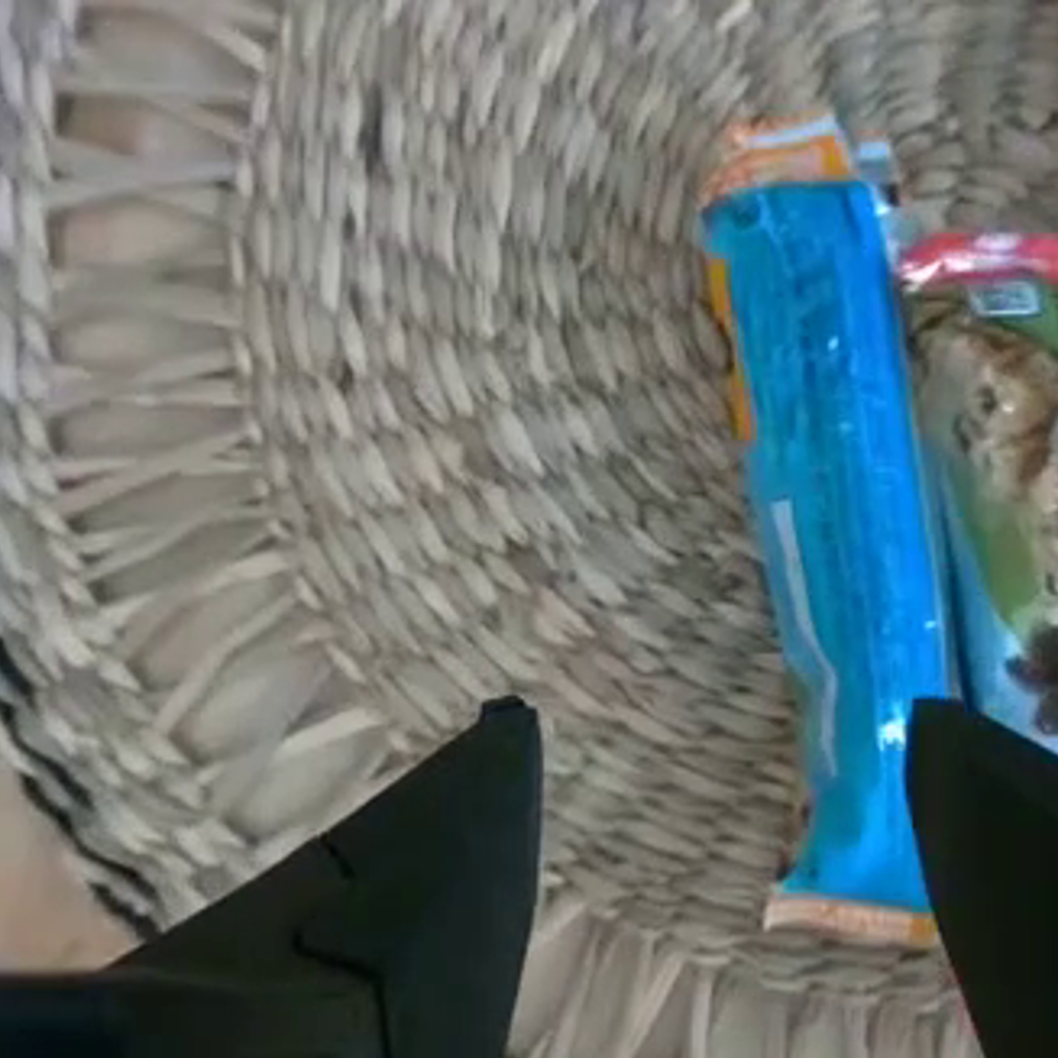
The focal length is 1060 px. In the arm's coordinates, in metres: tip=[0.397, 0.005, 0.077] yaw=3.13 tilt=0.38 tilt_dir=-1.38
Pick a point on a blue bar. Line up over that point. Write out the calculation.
Blue bar: pixel (846, 629)
Spot straight below the gripper: (740, 684)
Error right in the image ≈ 0.016 m
Error up in the image ≈ 0.011 m
Image right, in the arm's axes = (cos(yaw), sin(yaw)) = (cos(3.13), sin(3.13)) = (-1.000, 0.012)
Image up, in the arm's axes = (-sin(yaw), cos(yaw)) = (-0.012, -1.000)
Move = error right · image right + error up · image up = 0.016 · (-1.000, 0.012) + 0.011 · (-0.012, -1.000) = (-0.016, -0.011) m
Target = tip + move = (0.397, 0.005) + (-0.016, -0.011) = (0.381, -0.006) m
Length of the move = √((-0.016)² + (-0.011)²) = 0.019 m
Already lined up (within 0.02 m)? 0.019 < 0.02, so yes
